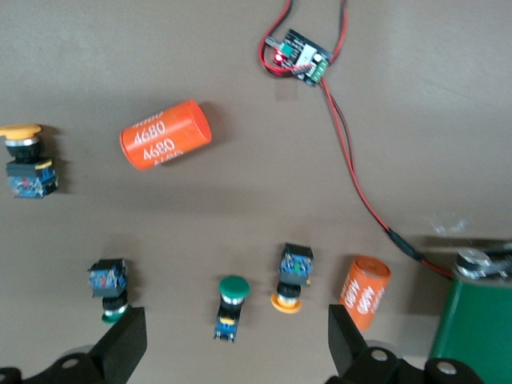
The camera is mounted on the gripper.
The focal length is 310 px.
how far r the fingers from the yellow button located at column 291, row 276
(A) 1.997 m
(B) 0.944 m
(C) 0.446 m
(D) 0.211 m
D
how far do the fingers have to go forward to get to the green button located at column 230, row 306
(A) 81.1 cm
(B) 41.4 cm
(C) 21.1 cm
C
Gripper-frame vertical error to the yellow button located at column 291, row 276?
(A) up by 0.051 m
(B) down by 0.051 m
B
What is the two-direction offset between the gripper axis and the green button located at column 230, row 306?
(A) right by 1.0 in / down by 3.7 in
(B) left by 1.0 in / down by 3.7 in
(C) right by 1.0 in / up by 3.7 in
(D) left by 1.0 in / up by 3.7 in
B
